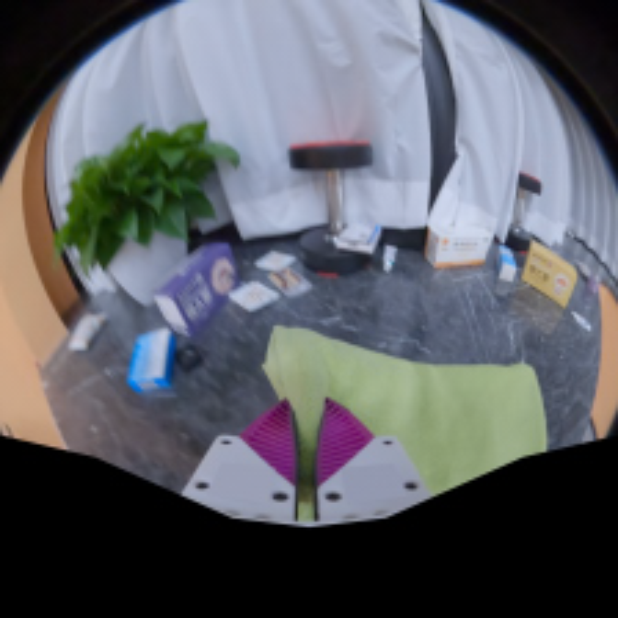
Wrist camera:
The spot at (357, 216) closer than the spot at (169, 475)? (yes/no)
No.
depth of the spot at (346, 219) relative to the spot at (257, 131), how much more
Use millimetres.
135
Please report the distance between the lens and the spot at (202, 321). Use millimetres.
401
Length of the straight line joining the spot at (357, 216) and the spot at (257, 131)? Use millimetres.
298
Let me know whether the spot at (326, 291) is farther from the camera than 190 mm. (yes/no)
Yes.
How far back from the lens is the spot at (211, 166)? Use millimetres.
430
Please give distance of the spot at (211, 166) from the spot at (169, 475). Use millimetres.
565
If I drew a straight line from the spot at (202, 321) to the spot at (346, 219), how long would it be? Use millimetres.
378
